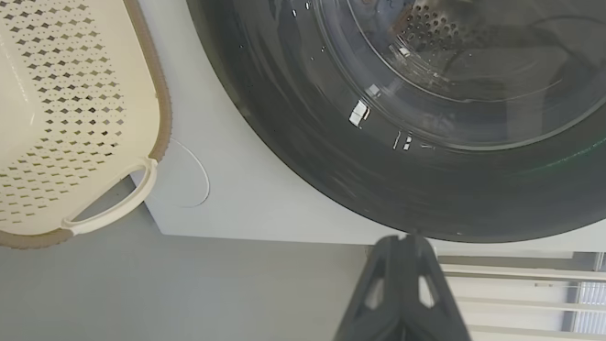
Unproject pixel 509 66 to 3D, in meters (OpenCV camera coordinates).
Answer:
(0.193, -0.099, 0.397)

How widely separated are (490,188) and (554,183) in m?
0.059

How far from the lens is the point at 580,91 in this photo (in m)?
0.352

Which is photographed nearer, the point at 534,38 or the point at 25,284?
the point at 534,38

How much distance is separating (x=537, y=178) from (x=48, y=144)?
48.3cm

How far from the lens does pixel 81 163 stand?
48.8cm

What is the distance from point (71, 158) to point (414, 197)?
33.7 cm

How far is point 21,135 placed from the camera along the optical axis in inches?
20.32

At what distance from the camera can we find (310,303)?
1186mm

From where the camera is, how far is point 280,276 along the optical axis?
1.033 metres

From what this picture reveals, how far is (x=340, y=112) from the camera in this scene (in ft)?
1.378

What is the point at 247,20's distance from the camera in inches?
15.32

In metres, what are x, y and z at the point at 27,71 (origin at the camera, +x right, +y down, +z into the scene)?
(-0.266, -0.098, 0.512)

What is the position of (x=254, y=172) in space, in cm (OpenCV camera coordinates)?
(-5.2, 0.3, 53.9)

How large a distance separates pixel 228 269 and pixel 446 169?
543 mm

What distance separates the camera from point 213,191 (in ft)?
1.892

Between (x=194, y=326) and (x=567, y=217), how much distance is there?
59.9 cm

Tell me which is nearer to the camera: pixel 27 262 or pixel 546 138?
pixel 546 138

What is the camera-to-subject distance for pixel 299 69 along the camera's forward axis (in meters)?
0.406

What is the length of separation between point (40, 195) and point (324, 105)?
254 mm

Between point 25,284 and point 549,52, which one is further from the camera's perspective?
point 25,284
